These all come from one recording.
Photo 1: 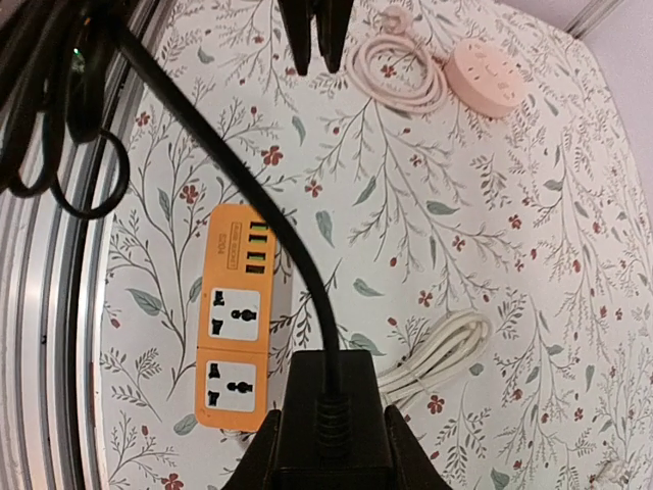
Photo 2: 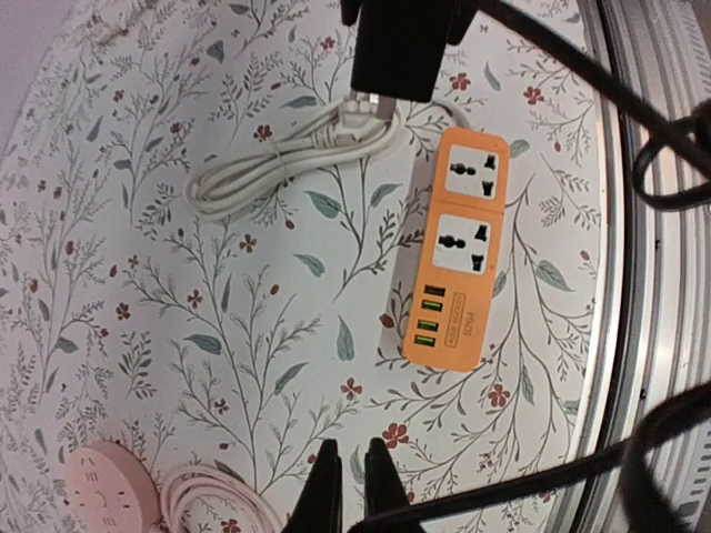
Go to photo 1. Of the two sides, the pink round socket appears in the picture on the right.
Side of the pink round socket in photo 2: left.
